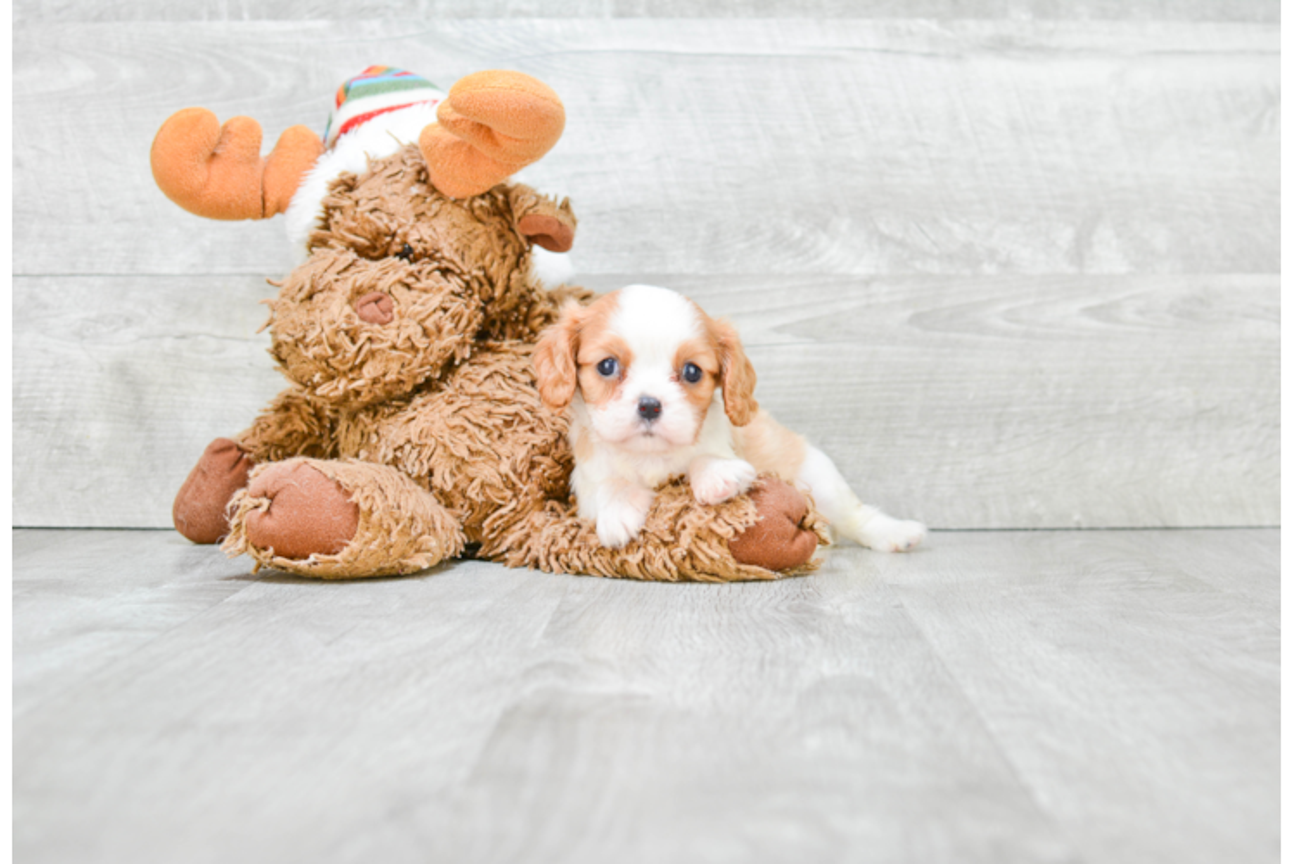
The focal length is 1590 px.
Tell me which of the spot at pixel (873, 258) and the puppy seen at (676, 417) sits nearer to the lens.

puppy seen at (676, 417)

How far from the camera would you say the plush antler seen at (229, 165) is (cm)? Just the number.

100.8

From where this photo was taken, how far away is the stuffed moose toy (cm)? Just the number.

99.6

